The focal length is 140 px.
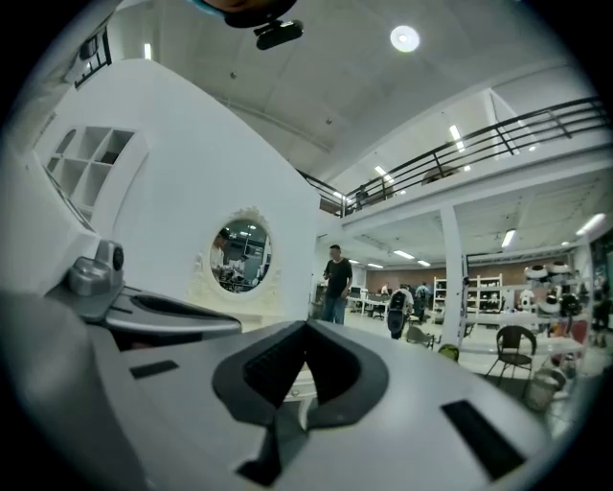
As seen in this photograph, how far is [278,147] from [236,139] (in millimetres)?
4330

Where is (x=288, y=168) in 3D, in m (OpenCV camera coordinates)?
(-0.197, -0.787, 1.317)

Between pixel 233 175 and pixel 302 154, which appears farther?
pixel 302 154

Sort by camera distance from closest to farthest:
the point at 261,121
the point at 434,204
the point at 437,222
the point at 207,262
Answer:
the point at 207,262, the point at 434,204, the point at 437,222, the point at 261,121

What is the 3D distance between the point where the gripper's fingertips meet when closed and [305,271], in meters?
1.205

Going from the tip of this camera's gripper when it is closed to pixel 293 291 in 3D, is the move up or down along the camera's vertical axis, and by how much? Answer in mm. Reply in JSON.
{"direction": "down", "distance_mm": 318}

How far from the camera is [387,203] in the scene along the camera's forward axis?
8.224 ft

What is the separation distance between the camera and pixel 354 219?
3.197 meters

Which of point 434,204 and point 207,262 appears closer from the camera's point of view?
point 207,262

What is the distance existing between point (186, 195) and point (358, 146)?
171.95 inches

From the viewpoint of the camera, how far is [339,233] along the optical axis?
143.30 inches

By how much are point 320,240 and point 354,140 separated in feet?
10.510

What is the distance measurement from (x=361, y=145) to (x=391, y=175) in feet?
4.626

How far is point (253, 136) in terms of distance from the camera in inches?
44.92

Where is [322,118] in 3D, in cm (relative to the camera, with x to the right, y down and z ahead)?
(39.5, -377.7, 337.8)

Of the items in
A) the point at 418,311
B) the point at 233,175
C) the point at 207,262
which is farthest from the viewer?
the point at 418,311

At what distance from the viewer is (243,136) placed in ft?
3.562

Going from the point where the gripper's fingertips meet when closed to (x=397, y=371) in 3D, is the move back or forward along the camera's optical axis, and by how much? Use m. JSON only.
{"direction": "back", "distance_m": 0.064}

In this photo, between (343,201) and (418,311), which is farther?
(418,311)

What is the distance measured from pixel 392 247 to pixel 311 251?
13.605 ft

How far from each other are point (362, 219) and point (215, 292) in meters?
3.016

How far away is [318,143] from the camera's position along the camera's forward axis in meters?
4.219

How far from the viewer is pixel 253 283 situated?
104.7 cm

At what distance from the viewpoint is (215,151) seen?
0.941m

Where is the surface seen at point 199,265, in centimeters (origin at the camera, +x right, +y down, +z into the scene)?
(-73.8, 11.7, 84.0)

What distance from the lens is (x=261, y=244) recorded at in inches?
44.90

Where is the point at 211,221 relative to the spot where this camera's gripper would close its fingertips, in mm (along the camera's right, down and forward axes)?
(-688, -244, 802)
